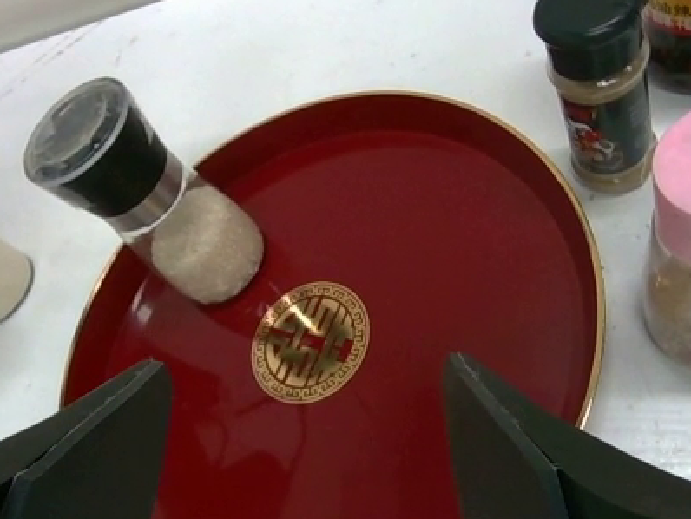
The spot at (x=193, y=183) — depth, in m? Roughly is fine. 0.36 m.
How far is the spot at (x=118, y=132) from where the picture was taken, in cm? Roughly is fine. 31 cm.
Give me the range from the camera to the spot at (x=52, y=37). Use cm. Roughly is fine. 72 cm.
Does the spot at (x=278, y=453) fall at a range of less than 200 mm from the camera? No.
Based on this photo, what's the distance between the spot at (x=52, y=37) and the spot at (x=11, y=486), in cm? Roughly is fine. 75 cm.
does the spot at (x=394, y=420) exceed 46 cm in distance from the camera No.
